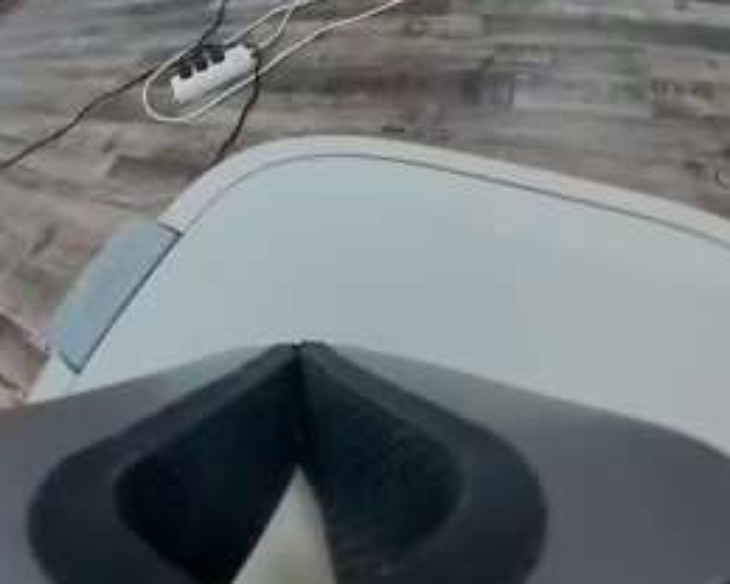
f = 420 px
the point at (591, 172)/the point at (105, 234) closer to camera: The point at (591, 172)
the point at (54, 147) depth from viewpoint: 0.832 m
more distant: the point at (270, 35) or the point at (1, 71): The point at (1, 71)
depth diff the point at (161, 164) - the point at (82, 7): -0.472 m
